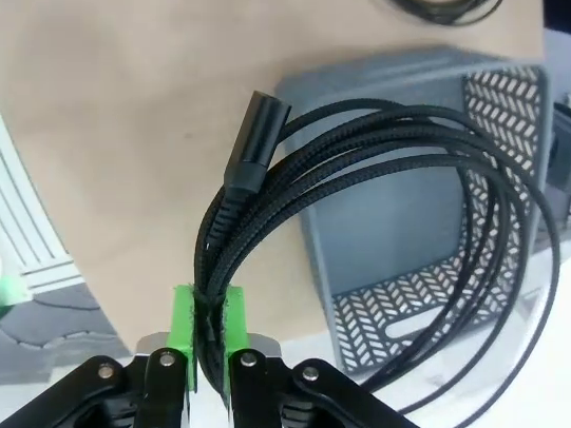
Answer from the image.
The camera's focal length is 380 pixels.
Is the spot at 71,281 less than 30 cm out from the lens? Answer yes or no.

No.

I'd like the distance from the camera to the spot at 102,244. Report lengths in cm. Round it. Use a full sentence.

The camera is separated from the spot at 102,244 by 38 cm.

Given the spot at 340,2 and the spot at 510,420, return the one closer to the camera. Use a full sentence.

Out of the spot at 340,2 and the spot at 510,420, closest to the camera is the spot at 340,2.

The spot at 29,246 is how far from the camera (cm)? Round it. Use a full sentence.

The distance from the camera to the spot at 29,246 is 52 cm.

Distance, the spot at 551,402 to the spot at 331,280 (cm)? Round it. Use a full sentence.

Measured point to point, the spot at 551,402 and the spot at 331,280 are 50 cm apart.

